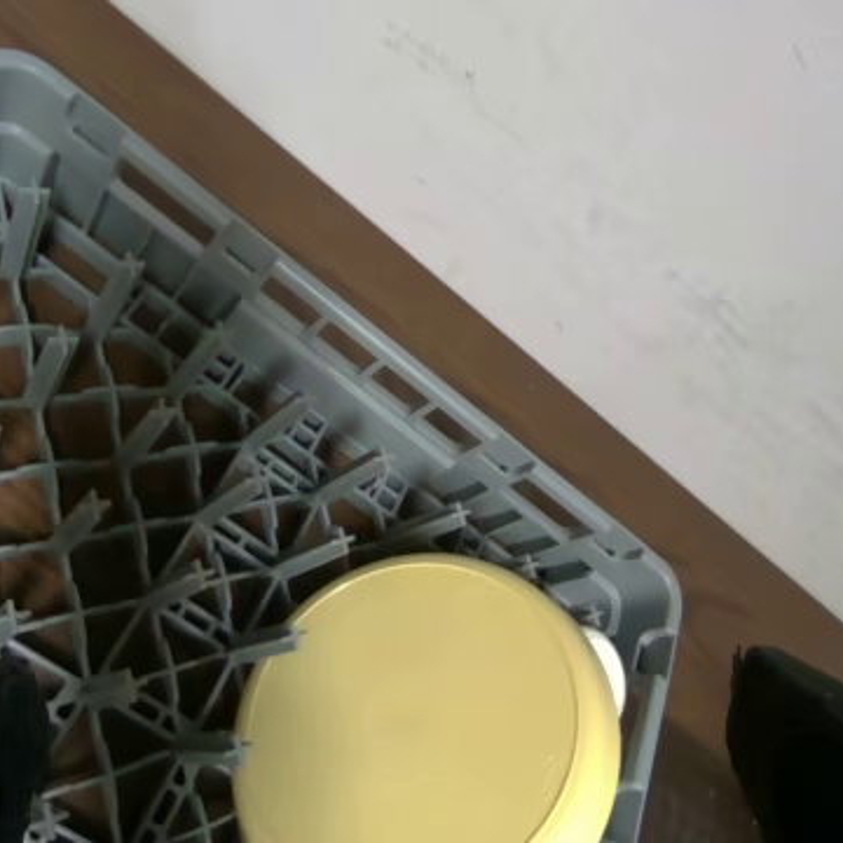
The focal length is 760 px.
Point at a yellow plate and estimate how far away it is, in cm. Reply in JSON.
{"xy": [432, 734], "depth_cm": 33.3}
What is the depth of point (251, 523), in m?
0.44
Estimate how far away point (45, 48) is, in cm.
48.9
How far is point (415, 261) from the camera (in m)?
0.60
